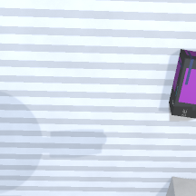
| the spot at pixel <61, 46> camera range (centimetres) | 36.6 |
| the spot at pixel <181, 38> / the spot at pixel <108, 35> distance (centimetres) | 8.5 |
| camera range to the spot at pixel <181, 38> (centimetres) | 34.3 |
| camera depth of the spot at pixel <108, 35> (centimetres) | 35.3 |
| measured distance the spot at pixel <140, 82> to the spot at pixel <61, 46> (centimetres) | 10.3 |
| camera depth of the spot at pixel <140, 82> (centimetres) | 37.1 |
